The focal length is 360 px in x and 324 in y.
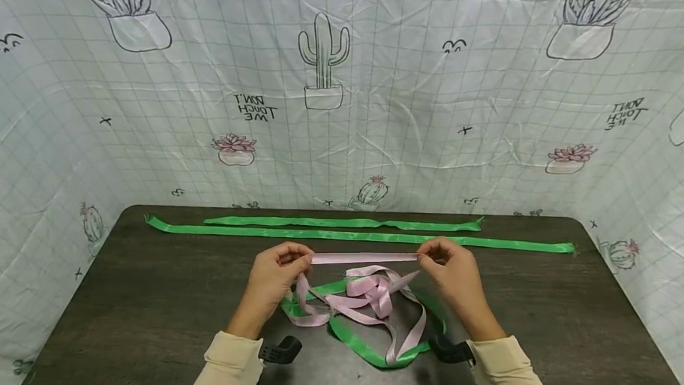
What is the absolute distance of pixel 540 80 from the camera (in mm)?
533

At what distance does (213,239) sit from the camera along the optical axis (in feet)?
2.364

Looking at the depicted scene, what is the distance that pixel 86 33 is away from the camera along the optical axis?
1.520ft

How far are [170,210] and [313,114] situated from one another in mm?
433

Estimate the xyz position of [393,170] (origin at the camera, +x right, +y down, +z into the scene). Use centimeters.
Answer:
(9.7, -4.7, 68.4)

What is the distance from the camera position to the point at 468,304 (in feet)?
1.564

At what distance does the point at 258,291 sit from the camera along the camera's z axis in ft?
1.623

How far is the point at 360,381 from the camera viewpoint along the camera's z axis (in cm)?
56.5

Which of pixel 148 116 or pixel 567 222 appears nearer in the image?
pixel 148 116

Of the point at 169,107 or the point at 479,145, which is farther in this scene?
the point at 479,145

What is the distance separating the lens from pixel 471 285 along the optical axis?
487 mm

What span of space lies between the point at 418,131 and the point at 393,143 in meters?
0.052

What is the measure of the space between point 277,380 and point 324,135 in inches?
16.66

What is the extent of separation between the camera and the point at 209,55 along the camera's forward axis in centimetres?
49.6

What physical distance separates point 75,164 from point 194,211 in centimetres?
24.5

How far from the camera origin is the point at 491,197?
74.9 centimetres

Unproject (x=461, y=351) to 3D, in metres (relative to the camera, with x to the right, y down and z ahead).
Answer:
(0.152, 0.223, 0.484)

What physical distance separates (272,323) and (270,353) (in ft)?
0.432

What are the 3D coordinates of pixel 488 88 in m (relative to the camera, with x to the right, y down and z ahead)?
(0.221, -0.175, 0.541)

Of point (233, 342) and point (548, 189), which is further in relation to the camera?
point (548, 189)

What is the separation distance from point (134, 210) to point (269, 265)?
434 mm

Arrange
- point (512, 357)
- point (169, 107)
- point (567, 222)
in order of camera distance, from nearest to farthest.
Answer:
point (512, 357)
point (169, 107)
point (567, 222)

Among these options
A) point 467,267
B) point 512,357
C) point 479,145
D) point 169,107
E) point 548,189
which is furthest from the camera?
point 548,189
